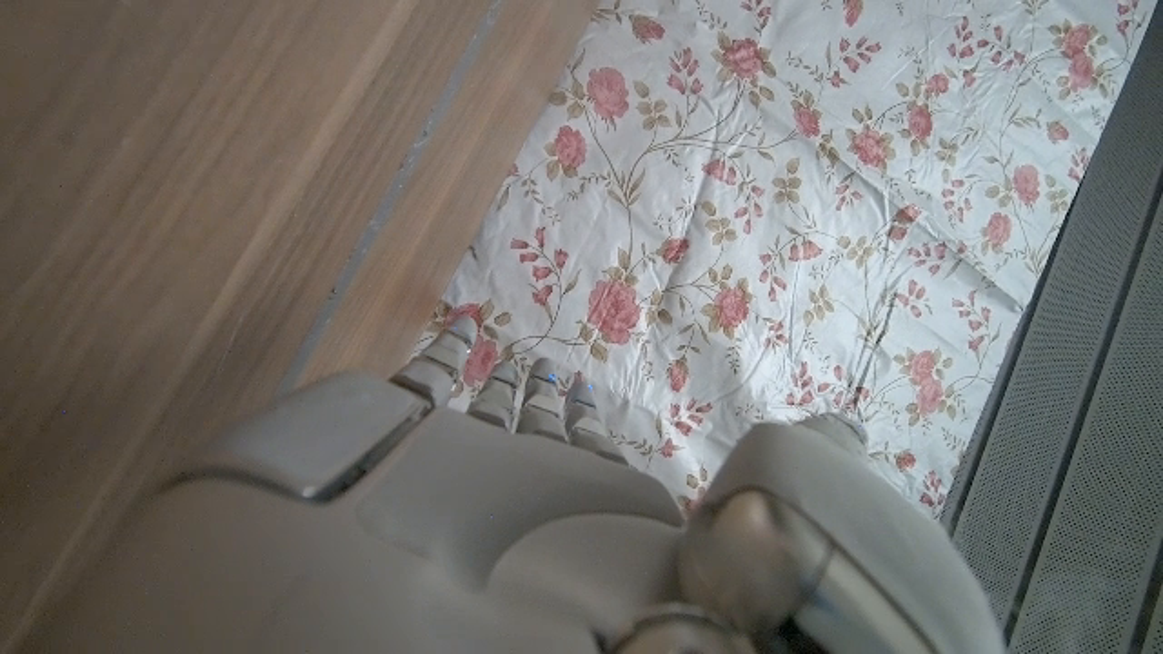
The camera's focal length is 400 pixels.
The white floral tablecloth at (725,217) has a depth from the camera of 0.595 m.
